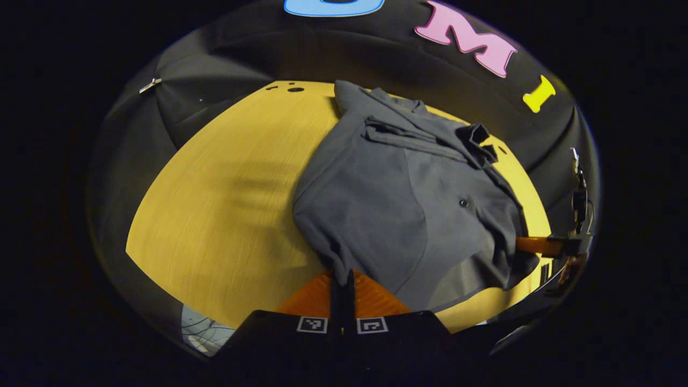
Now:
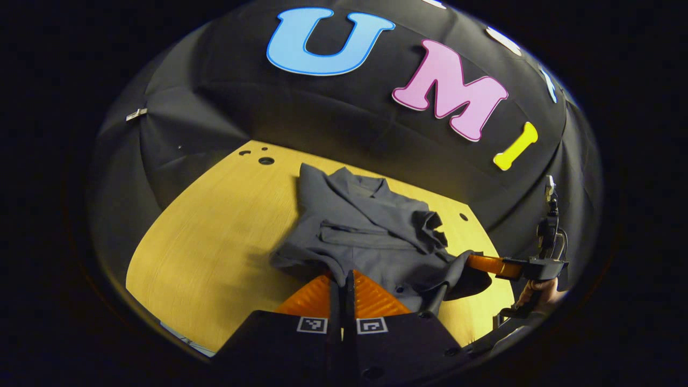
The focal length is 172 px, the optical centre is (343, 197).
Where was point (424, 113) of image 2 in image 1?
[449, 47]
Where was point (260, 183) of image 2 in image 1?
[289, 106]
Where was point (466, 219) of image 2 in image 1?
[505, 153]
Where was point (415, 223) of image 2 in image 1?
[461, 137]
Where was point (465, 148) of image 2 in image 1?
[495, 82]
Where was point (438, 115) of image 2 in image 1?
[463, 50]
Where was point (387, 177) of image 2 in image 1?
[422, 101]
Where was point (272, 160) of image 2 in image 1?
[301, 89]
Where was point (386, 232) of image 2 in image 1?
[434, 139]
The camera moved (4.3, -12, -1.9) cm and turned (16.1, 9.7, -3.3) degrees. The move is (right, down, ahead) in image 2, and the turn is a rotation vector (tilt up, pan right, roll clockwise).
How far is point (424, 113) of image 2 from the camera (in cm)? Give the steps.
In image 1: (449, 47)
Lens distortion: too large to triangulate
Estimated depth ≈ 40.8 cm
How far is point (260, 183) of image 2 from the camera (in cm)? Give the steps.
In image 1: (289, 106)
Lens distortion: too large to triangulate
Estimated depth ≈ 43.5 cm
